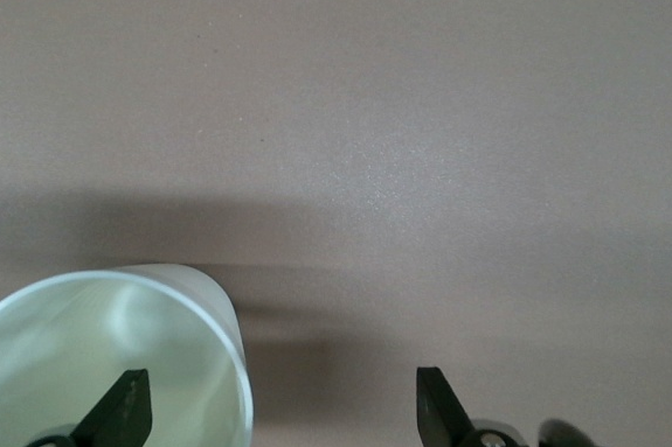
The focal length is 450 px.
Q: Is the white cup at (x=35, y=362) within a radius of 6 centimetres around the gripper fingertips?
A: nope
